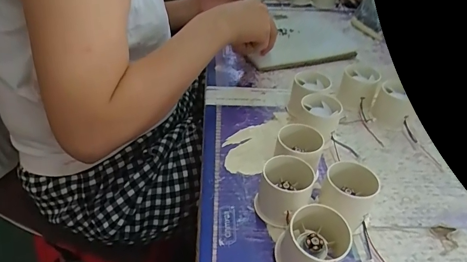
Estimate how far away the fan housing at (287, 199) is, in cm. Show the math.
Opposite edges: (295, 156), (274, 226)
Actual size ≈ 7.4 cm
Size in the image = √((295 − 274)² + (226 − 156)²) = 73 px
Focal length ≈ 360 px
Distance from the camera = focal length × actual size / size in the image = 360 × 7.4 / 73 = 36.5 cm
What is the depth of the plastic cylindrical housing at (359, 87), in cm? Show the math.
Opposite edges: (365, 65), (350, 110)
Actual size ≈ 6.9 cm
Size in the image = √((365 − 350)² + (110 − 65)²) = 47 px
Distance from the camera = focal length × actual size / size in the image = 360 × 6.9 / 47 = 52.9 cm
